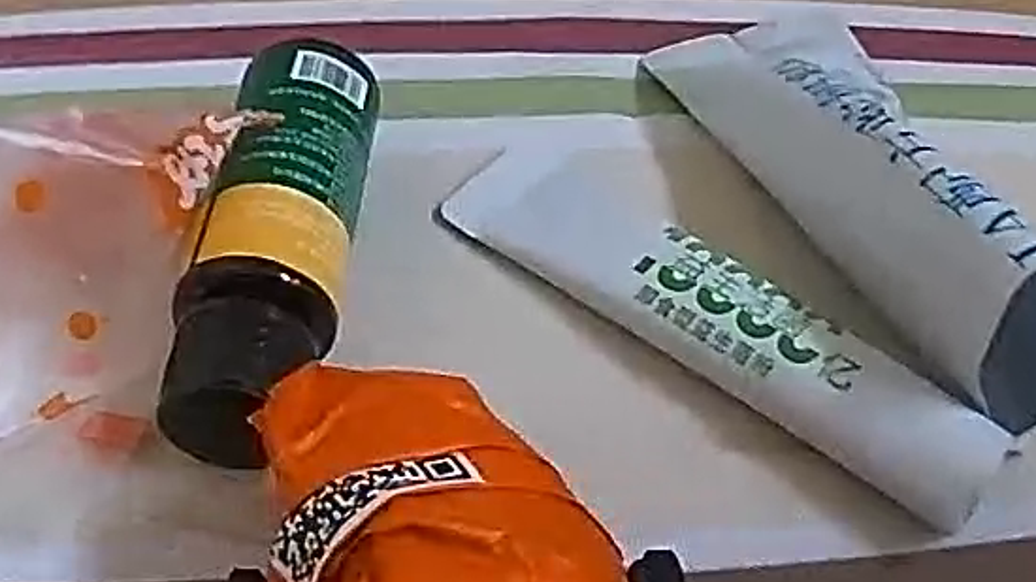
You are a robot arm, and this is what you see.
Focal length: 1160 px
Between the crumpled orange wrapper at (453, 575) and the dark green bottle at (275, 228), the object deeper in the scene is the dark green bottle.
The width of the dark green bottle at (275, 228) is 2.3 centimetres.
